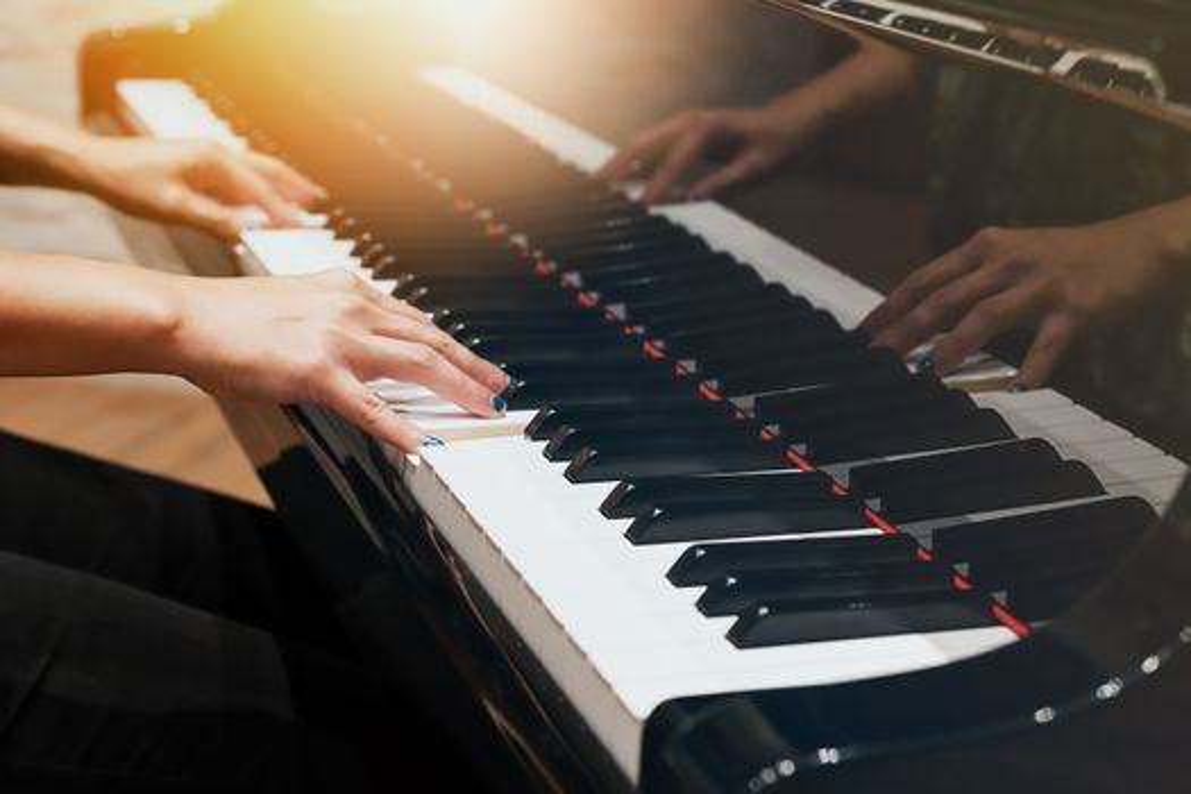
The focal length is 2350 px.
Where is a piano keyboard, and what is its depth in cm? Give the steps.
Location: (690, 425)
Edges: (119, 89), (1035, 624)
Apparent size = √((1035 − 119)² + (624 − 89)²) = 1061 px
Actual size ≈ 68.0 cm
Distance = focal length × actual size / apparent size = 2350 × 68.0 / 1061 = 150.6 cm
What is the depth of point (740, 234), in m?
1.879
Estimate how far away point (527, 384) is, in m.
1.612
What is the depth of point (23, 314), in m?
1.562
